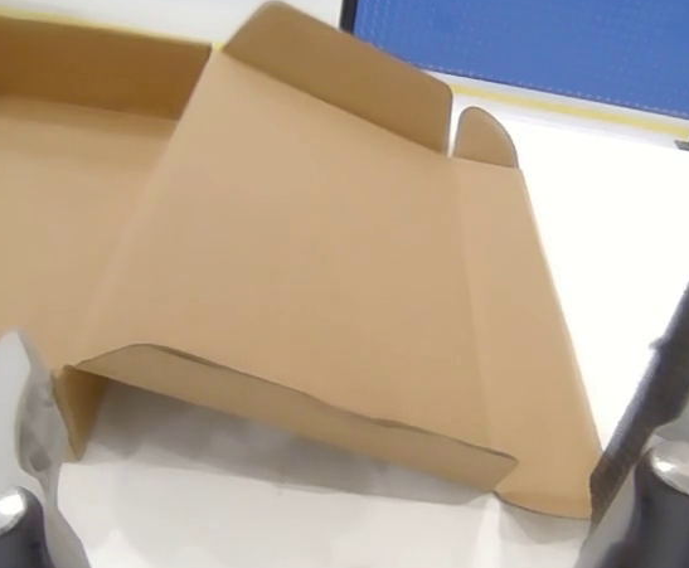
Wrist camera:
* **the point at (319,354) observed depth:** 0.299 m.
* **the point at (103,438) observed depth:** 0.293 m.
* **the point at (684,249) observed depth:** 0.481 m.
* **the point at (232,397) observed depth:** 0.239 m.
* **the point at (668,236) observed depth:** 0.490 m.
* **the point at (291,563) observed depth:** 0.263 m.
